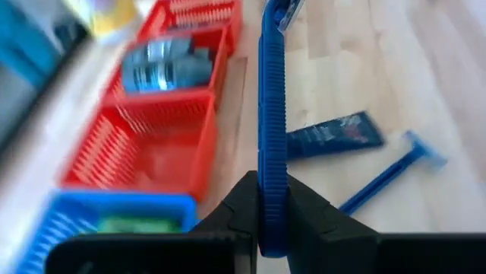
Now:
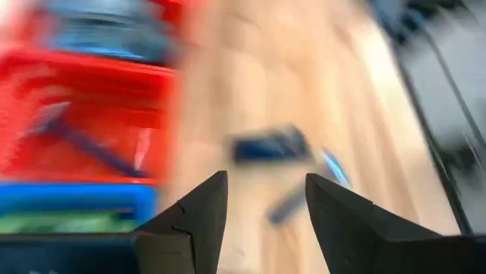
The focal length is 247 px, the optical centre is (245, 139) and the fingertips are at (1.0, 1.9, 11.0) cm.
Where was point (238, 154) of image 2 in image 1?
[291, 153]
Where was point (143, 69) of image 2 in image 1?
[185, 95]
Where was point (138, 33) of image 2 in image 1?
[180, 66]
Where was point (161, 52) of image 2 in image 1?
[199, 77]
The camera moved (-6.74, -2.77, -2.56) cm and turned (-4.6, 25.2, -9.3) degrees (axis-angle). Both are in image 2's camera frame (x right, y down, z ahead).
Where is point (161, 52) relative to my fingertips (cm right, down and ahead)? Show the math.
In image 1: (199, 77)
Lens distortion: small
With the camera's turn undone = (199, 77) rotated by (4.6, -25.2, 9.3) degrees = (81, 22)
Disparity in x = 81 - 161 = -80 px
Pixels from centre = 81 - 245 = -164 px
Depth = (focal length * move right - pixels from centre * move ahead) / disparity = (247 * (-6.74) - (-164) * (-2.56)) / (-80) = (-1664.78 - 419.84) / (-80) = -2084.62 / (-80) = 26.1 cm
Right of the camera = (x - centre x) * depth / focal length = (161 - 245) * 26.1 / 247 = -8.9 cm
Down from the camera = (y - centre y) * depth / focal length = (52 - 139) * 26.1 / 247 = -9.2 cm
From the fingertips = (right, down, depth) - fingertips = (-8.9, -9.2, 26.1) - (1.0, 1.9, 11.0) = (-9.9, -11.1, 15.1) cm
Would the fingertips close on that exact spot? no
